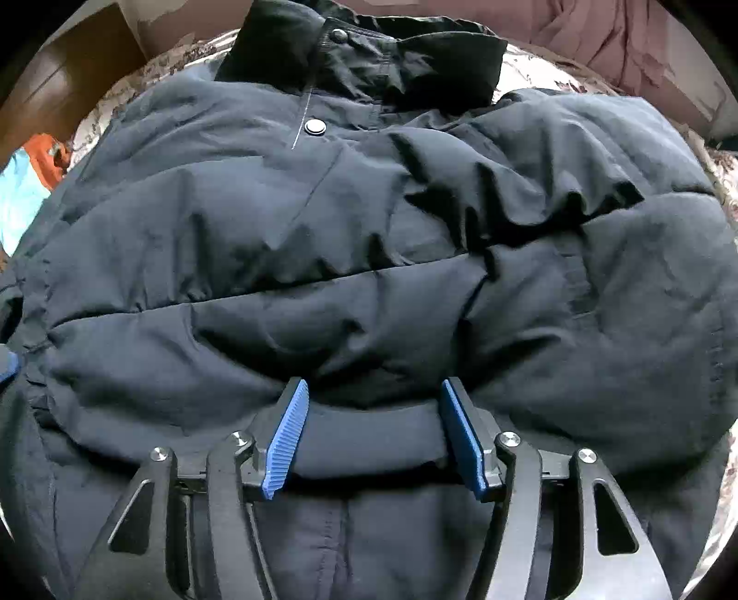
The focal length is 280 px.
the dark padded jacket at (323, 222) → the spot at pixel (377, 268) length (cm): 3
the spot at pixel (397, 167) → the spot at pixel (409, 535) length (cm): 15
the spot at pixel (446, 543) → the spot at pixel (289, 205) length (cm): 14
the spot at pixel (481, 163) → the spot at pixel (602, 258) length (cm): 7
